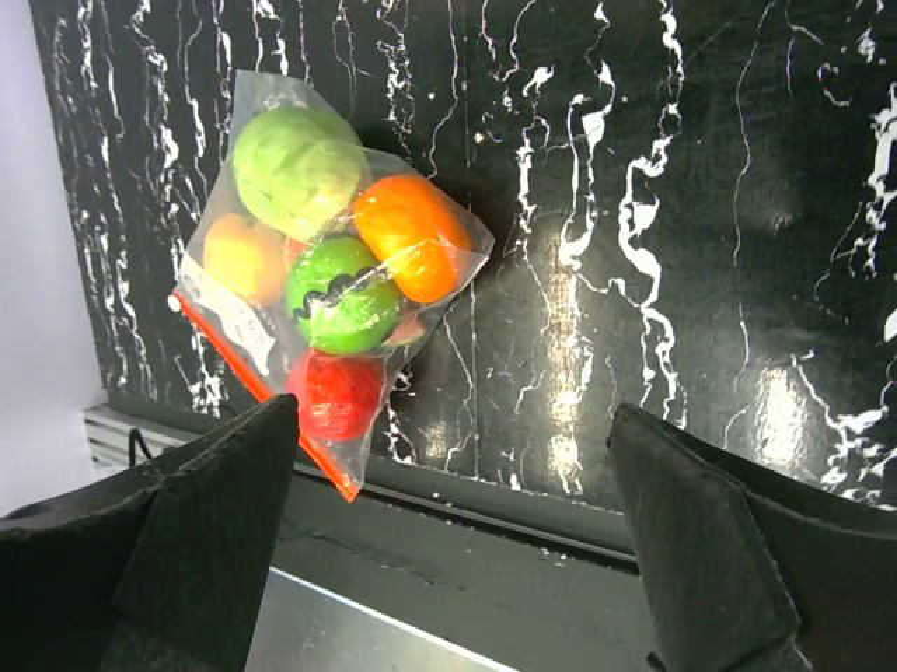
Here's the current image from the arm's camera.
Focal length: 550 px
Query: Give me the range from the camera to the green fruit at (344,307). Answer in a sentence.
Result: The green fruit at (344,307) sits about 348 mm away.
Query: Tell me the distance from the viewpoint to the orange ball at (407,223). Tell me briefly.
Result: About 334 mm.
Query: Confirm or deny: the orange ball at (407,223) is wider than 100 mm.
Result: No
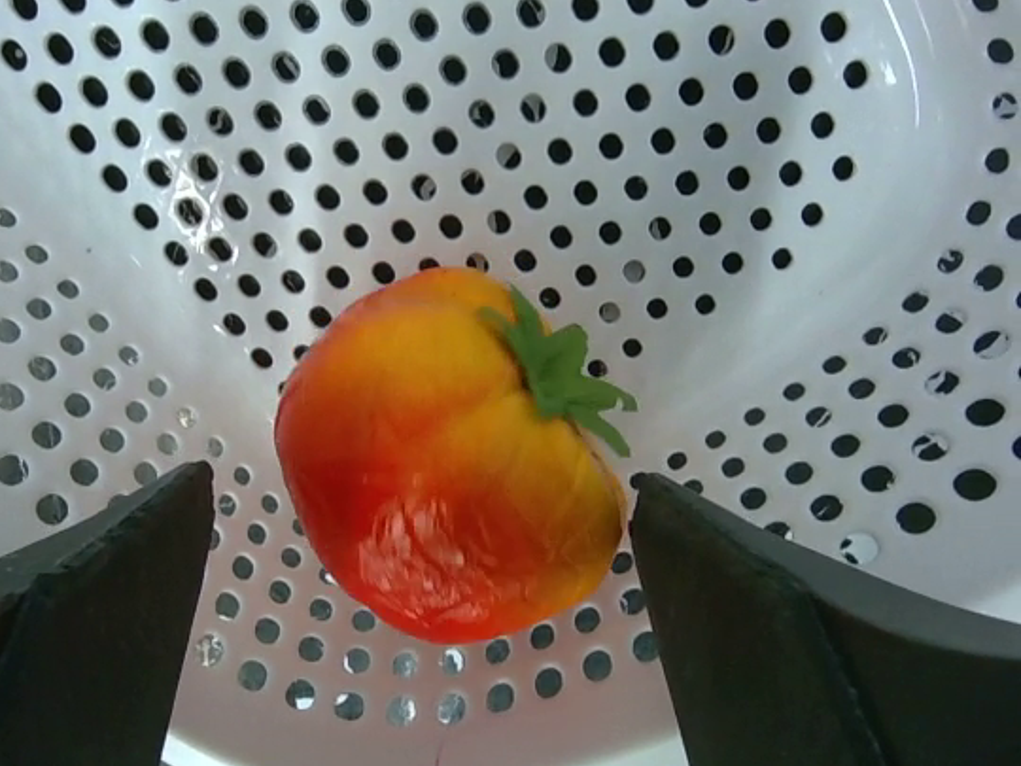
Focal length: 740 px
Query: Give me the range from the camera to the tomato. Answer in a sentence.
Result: The tomato sits about 133 mm away.
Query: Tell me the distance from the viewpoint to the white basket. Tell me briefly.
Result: About 176 mm.
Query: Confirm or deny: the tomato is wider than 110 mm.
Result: No
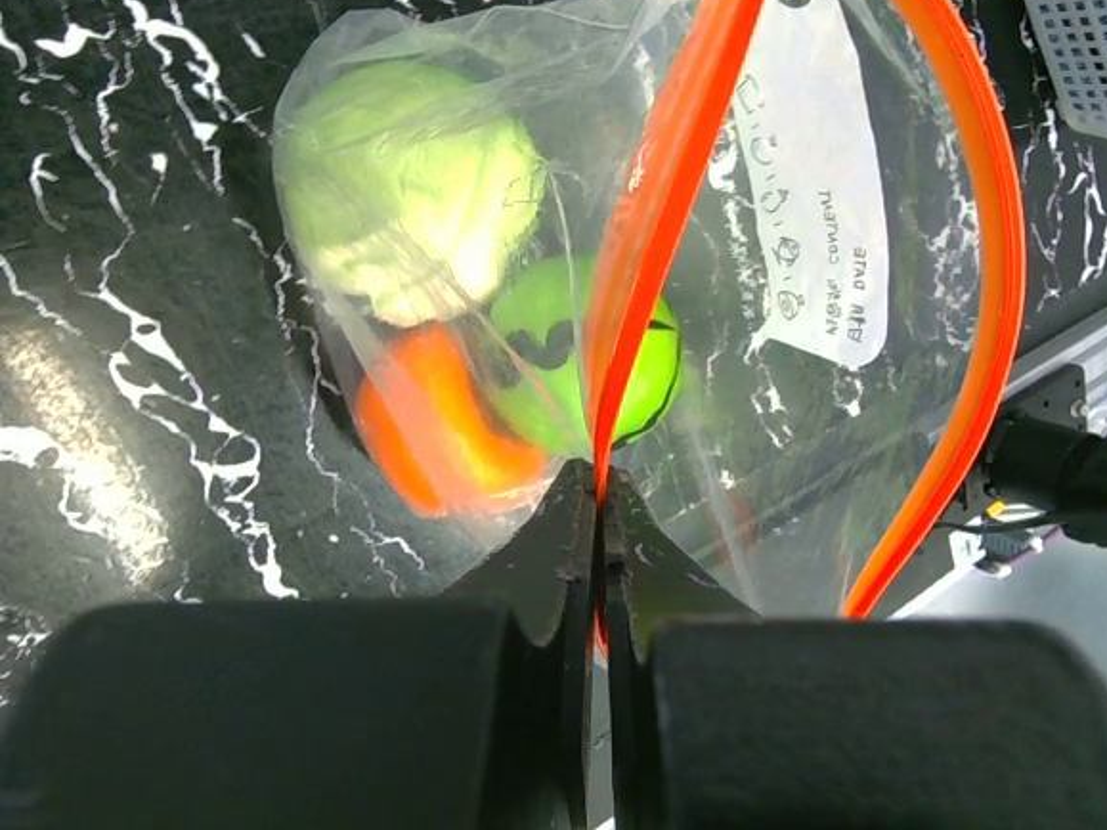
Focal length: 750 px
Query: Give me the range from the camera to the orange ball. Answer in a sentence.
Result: The orange ball sits about 293 mm away.
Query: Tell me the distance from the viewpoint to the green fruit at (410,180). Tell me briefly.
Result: About 275 mm.
